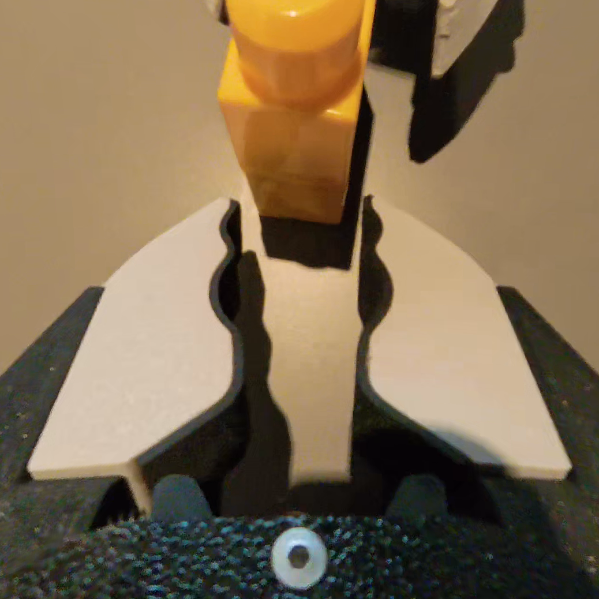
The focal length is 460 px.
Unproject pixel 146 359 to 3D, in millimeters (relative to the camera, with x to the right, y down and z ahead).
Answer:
(-26, 9, 80)

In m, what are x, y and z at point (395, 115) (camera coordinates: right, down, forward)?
(0.038, -0.075, 0.176)

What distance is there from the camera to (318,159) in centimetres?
11.8

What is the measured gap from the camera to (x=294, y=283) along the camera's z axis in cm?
16.8

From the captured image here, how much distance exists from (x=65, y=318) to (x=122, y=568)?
0.049 metres

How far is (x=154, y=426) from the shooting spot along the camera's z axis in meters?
0.070

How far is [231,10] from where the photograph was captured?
8.2cm

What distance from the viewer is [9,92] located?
0.182 m

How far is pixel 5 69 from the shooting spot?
0.184 metres

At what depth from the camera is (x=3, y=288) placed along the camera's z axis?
171 mm

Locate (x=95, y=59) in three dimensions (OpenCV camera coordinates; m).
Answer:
(-0.085, -0.102, 0.183)

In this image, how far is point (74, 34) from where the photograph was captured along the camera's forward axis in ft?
0.608

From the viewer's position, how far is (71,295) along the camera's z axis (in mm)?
170

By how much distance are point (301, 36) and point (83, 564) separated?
84 mm
